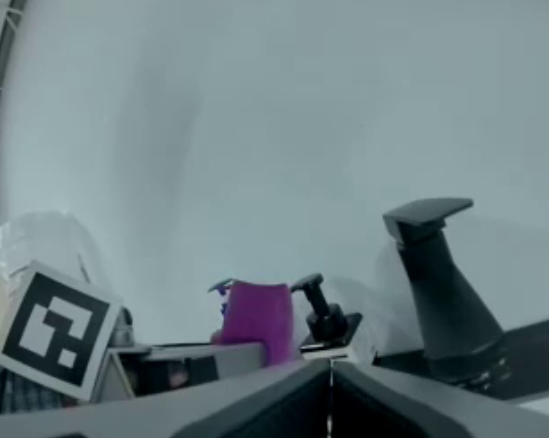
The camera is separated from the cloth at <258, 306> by 23.2 cm.
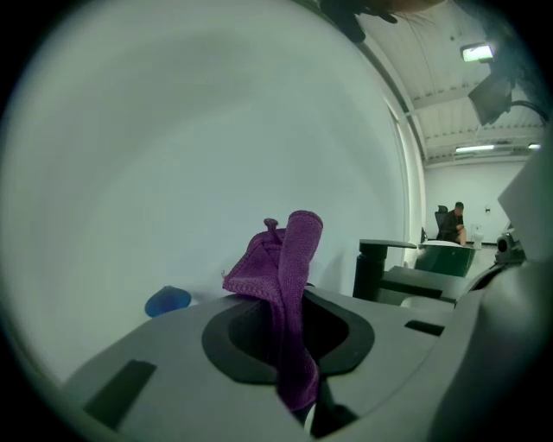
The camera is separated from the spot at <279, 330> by 8.1 cm.
